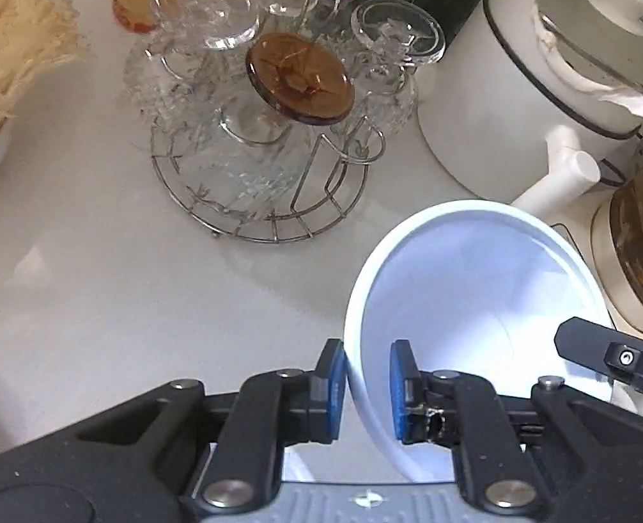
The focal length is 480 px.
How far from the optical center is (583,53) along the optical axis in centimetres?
25.5

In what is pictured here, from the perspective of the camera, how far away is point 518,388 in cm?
19.1

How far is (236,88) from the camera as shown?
23.4 cm

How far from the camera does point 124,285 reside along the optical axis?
0.942 feet

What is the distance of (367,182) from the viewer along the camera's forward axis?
0.377 metres

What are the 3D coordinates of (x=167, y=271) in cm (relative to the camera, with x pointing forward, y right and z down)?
(30.0, -10.0, 0.7)

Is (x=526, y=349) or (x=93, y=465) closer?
(x=93, y=465)

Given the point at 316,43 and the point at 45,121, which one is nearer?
the point at 316,43

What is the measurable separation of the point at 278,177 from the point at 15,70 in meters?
0.173

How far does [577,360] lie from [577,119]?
20.2 cm

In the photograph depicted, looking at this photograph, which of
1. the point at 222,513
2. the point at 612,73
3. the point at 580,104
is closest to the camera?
the point at 222,513

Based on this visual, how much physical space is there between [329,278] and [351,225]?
0.154 ft

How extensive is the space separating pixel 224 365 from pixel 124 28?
30.2cm

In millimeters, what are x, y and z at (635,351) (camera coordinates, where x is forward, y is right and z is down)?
(139, 108, 33)

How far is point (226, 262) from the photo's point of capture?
315 mm

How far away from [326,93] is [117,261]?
171 mm

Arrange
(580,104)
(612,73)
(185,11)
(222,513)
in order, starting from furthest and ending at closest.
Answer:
(580,104)
(612,73)
(185,11)
(222,513)

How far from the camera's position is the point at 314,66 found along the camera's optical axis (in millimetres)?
226

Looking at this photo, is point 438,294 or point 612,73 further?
point 612,73

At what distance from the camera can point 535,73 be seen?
28.7 cm

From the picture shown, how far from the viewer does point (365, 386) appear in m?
0.150

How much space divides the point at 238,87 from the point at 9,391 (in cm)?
22.2

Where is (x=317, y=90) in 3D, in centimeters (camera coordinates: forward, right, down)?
(22.1, -0.3, -8.2)
